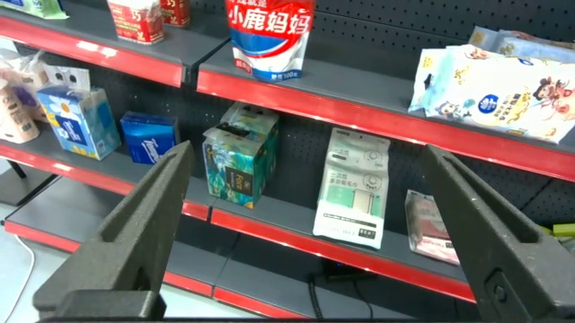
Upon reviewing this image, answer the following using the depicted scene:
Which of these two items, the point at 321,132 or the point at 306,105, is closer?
the point at 306,105

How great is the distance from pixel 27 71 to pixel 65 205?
55.2cm

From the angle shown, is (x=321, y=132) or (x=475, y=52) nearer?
(x=475, y=52)

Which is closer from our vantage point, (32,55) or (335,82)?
(335,82)

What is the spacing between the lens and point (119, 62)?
54.9cm

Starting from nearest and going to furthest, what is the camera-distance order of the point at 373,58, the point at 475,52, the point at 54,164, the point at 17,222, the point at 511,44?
1. the point at 475,52
2. the point at 511,44
3. the point at 373,58
4. the point at 54,164
5. the point at 17,222

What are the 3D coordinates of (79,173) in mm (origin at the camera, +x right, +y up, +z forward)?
(-596, -21, 829)

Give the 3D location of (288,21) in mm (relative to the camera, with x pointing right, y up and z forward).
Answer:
(-1, 231, 471)

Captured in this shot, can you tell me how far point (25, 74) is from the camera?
2.705ft

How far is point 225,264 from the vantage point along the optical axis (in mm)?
1052

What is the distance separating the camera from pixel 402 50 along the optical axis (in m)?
0.698

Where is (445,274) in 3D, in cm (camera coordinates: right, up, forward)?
(38.7, -26.9, 73.4)

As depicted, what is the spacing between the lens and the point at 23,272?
1047mm

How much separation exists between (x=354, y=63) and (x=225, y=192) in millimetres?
454

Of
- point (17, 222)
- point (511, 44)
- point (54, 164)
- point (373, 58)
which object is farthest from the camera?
point (17, 222)

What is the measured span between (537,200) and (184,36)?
3.436 feet

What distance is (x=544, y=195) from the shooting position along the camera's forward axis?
847 millimetres

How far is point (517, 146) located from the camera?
469 mm

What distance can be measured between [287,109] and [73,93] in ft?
2.003

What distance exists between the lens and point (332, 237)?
2.435 ft

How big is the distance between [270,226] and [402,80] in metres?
0.464

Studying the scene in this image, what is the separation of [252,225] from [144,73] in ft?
1.432

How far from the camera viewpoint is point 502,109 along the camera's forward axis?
45.3 cm
